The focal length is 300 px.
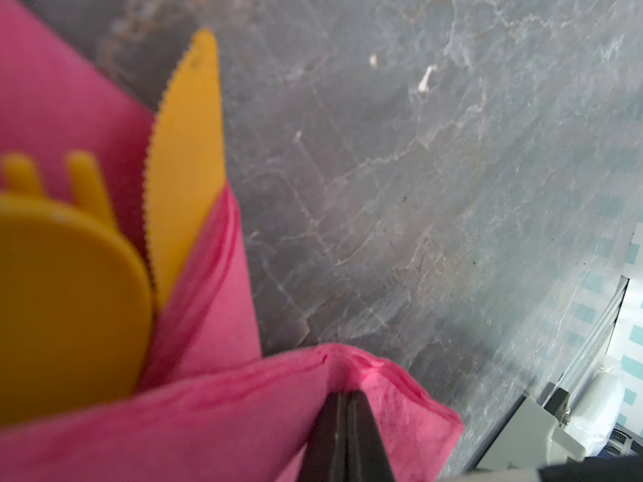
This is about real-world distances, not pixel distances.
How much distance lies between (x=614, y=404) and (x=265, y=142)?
543 mm

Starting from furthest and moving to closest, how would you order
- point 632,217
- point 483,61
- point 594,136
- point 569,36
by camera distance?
point 632,217
point 594,136
point 569,36
point 483,61

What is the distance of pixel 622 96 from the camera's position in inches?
6.99

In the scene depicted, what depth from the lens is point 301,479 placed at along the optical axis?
2.44 inches

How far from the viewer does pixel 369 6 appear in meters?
0.066

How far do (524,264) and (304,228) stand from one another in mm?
145

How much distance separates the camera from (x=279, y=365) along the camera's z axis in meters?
0.075

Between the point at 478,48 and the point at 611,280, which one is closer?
the point at 478,48

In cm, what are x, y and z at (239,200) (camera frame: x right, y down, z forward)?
(-1.6, -0.8, 6.2)

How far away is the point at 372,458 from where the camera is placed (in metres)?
0.066

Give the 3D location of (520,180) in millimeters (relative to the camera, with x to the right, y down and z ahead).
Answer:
(90, -25, 129)

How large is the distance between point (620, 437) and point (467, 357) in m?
0.606

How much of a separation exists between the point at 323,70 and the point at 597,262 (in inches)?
12.98

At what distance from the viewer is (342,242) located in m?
0.080

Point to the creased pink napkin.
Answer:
(187, 443)

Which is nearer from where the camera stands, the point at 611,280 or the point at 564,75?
the point at 564,75

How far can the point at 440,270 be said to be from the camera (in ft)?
0.366

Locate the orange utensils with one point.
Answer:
[15,305]

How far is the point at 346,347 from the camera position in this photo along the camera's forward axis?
0.302 ft
